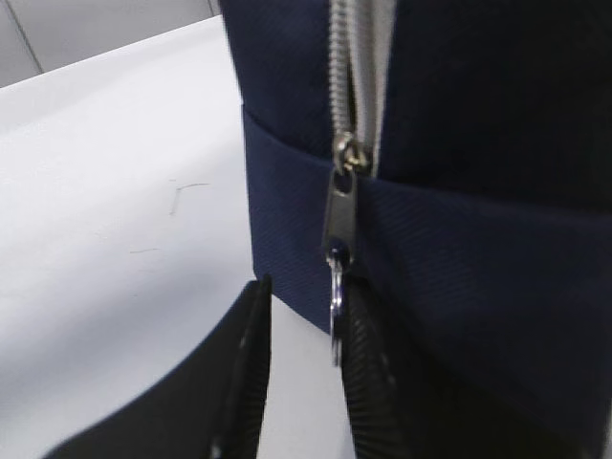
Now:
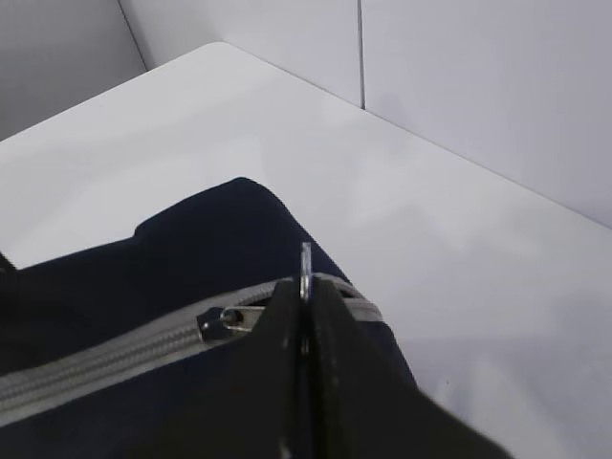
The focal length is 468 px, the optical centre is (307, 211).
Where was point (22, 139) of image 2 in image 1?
[119, 51]
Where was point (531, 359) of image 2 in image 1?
out of view
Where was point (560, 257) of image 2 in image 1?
out of view
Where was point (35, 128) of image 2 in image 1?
[132, 46]
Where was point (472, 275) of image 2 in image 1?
out of view
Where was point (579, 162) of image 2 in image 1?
out of view
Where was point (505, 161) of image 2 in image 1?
out of view
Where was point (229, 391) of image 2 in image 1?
on the gripper
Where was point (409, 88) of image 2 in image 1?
out of view
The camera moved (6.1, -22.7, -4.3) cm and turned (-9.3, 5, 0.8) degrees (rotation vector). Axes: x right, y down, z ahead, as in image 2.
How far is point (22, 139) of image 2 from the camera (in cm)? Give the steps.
Match in image 1: (119, 51)
Lens distortion: small
Without the rotation = (119, 51) rotated by (9.3, -5, -0.8) degrees = (50, -46)
Shift in y = -46 - 139 = -185 px
Pixels from centre = -46 - 211 = -257 px
Depth = (focal length * move down - pixels from centre * move ahead) / shift = (468 * (-22.7) - (-257) * (-4.3)) / (-185) = (-10623.6 - 1105.1) / (-185) = -11728.7 / (-185) = 63.4 cm
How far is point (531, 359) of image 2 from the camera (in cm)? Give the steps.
Match in image 1: out of view, so can't triangulate
Depth ≈ 33.9 cm
